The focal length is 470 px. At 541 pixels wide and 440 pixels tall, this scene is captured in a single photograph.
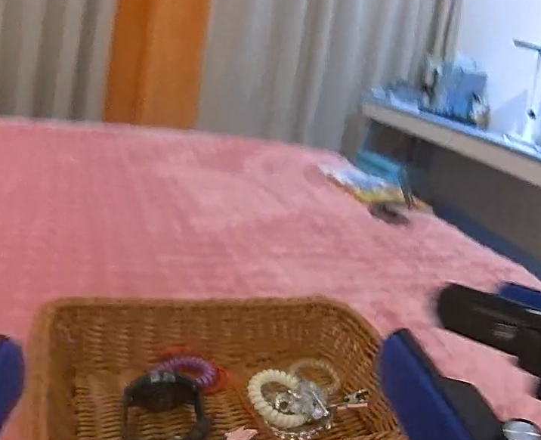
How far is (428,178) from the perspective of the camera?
97.18 inches

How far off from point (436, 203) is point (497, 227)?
488 millimetres

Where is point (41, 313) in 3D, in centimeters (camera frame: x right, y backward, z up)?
(-17.6, -32.6, -7.4)

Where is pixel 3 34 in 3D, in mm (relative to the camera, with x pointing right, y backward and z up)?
(-1100, -1609, 789)

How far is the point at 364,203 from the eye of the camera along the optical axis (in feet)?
3.459

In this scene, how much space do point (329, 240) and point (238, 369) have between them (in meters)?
0.410

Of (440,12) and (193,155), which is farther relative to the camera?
(440,12)

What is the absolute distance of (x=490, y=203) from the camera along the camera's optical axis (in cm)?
202.4

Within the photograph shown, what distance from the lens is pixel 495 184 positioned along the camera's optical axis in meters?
1.990

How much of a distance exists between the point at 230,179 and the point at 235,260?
0.417 metres

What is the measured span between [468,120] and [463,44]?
19.50 inches

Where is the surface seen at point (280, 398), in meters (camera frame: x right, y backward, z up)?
(0.011, -0.344, -0.139)

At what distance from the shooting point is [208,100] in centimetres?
209.0

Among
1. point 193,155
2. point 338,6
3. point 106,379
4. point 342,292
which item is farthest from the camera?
point 338,6

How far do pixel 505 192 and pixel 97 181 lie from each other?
1766 millimetres

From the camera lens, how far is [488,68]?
214.6cm

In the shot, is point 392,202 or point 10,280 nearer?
point 10,280

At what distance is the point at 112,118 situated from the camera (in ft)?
6.356

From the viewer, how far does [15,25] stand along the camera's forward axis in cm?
161.3

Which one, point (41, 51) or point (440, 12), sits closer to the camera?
point (41, 51)

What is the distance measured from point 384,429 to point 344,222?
0.568m

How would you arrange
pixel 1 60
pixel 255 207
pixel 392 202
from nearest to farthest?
pixel 255 207, pixel 392 202, pixel 1 60

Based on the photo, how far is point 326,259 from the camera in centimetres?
69.9
